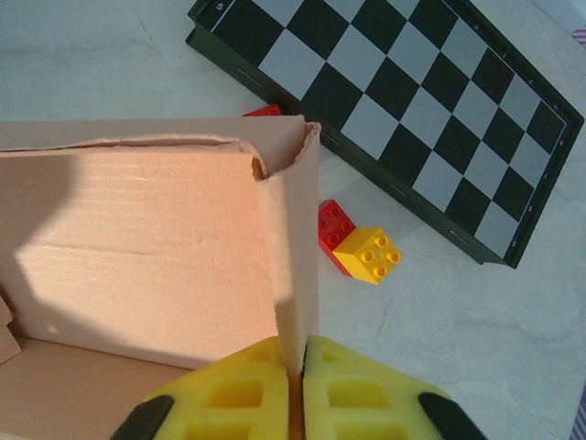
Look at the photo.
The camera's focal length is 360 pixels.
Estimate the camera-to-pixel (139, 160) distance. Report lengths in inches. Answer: Approximately 4.4 inches
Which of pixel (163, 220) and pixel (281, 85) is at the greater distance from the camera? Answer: Pixel (281, 85)
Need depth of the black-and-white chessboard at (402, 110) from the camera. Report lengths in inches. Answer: Approximately 11.9 inches
